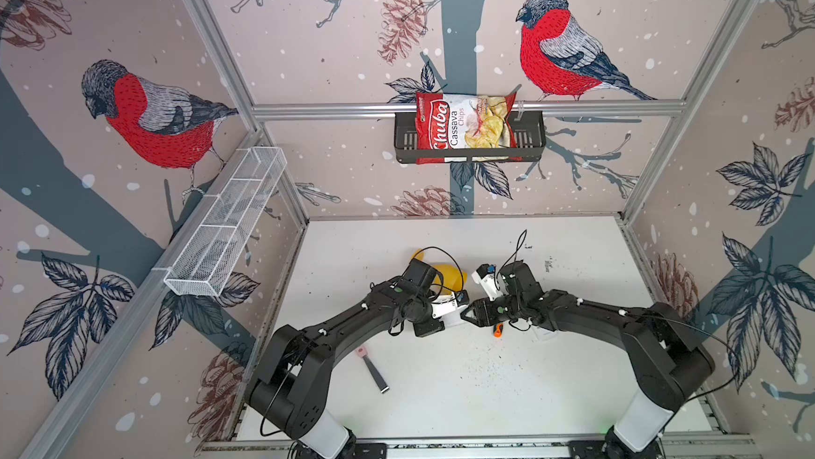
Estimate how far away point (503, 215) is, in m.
1.277
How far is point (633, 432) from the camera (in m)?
0.613
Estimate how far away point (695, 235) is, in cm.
93.0
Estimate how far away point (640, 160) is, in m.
1.096
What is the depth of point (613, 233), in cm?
121.4
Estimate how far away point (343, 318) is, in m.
0.540
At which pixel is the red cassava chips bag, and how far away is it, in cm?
(448, 126), 88.4 cm
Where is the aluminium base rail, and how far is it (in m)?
(738, 455), 0.763 m
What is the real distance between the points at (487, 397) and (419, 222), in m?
0.658
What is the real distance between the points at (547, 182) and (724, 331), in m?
0.645
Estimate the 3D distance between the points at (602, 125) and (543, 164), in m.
0.202
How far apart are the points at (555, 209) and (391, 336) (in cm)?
81.3
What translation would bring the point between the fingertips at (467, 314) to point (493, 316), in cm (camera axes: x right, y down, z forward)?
5.8, -1.2, -8.5
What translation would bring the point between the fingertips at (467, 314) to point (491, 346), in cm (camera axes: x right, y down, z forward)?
6.6, 9.2, 2.4
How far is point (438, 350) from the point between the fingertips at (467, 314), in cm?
12.7
